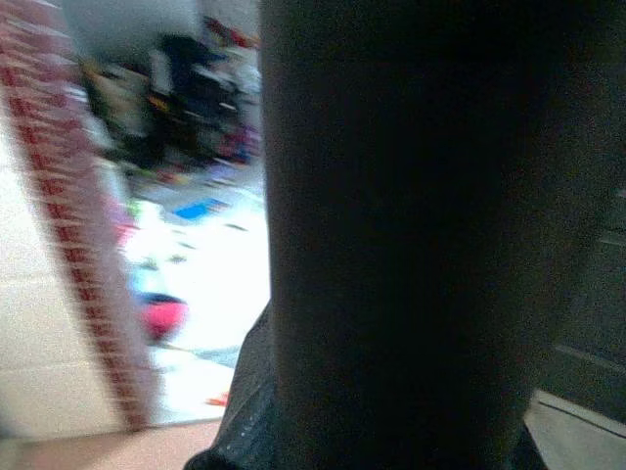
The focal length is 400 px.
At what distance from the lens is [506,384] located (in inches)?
2.78

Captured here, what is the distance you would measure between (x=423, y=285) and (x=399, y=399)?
22 millimetres

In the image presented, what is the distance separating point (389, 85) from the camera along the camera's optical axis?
0.056 meters

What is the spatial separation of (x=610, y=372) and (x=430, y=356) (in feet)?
3.830

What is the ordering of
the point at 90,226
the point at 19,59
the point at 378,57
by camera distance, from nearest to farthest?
the point at 378,57 < the point at 19,59 < the point at 90,226

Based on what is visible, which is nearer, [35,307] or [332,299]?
[332,299]

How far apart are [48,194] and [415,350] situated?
2.849ft

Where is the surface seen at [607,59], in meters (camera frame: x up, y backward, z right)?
(0.024, -0.055, 0.041)

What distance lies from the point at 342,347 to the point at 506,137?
0.135ft

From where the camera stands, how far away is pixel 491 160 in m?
0.056

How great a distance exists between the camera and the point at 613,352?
92.4cm

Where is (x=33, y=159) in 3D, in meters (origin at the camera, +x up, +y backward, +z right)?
(0.127, -0.722, -0.503)

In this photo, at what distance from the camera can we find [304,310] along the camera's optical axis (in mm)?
68

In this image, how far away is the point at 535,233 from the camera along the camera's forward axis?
58mm

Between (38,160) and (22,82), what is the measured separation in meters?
0.133

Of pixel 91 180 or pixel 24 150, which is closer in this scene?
pixel 24 150

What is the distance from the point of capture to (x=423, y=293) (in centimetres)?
6.1

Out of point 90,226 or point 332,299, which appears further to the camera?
point 90,226

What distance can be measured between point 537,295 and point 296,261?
0.129 ft

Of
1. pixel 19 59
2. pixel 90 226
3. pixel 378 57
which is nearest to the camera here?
pixel 378 57

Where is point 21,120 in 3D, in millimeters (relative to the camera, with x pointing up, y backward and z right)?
(187, -689, -501)

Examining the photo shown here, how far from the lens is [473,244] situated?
58mm

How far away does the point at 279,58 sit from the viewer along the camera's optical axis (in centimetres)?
5.8
